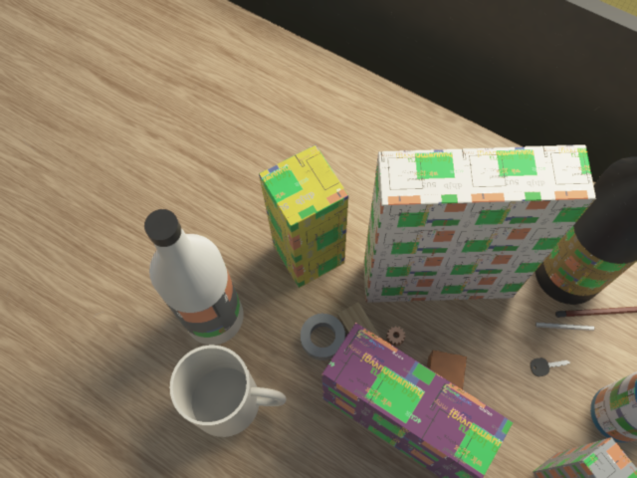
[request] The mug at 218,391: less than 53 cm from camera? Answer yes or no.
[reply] no
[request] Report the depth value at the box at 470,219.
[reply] about 65.3 cm
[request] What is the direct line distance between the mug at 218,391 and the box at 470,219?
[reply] about 39.1 cm
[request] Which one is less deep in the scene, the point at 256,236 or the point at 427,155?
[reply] the point at 427,155
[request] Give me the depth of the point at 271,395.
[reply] about 76.1 cm
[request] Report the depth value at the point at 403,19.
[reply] about 102.3 cm
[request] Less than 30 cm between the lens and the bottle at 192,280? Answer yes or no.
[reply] no
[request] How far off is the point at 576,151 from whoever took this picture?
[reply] about 63.3 cm
